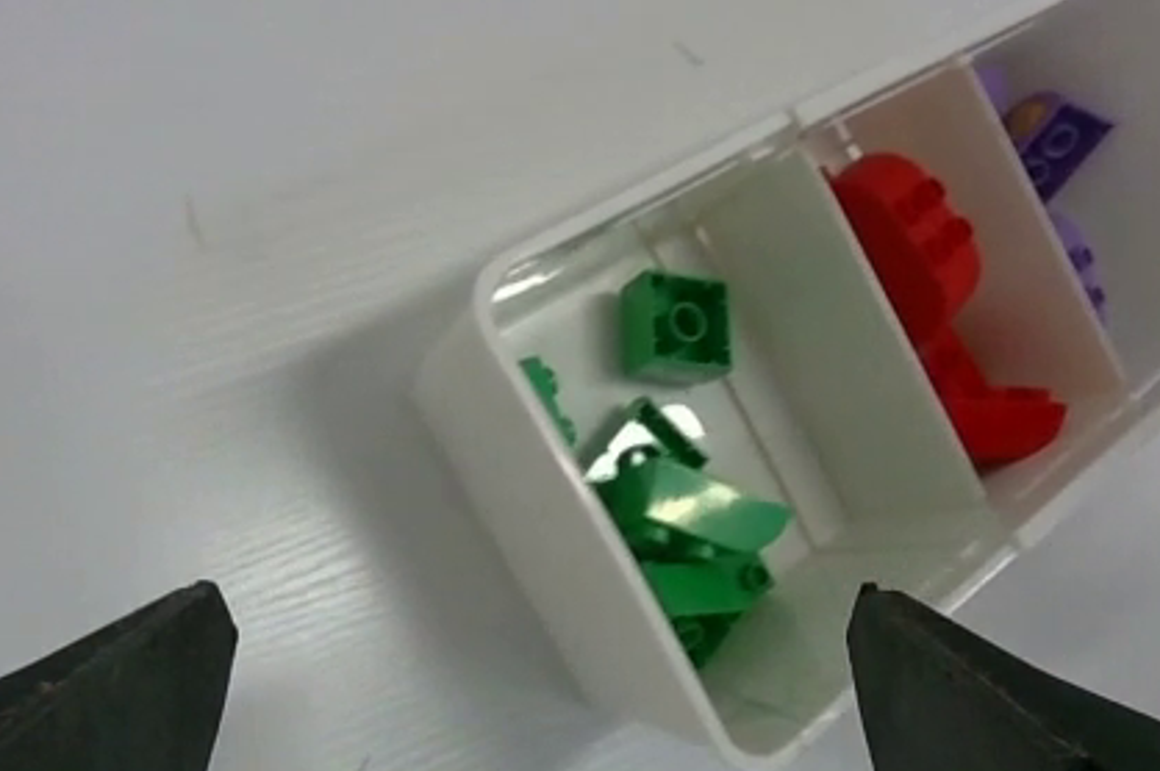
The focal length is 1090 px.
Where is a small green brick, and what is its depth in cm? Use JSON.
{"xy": [670, 314], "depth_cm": 35.5}
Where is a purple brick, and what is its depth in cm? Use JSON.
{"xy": [1053, 131], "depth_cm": 42.0}
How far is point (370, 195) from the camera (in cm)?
33.9
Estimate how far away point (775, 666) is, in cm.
31.6
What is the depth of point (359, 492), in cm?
32.4
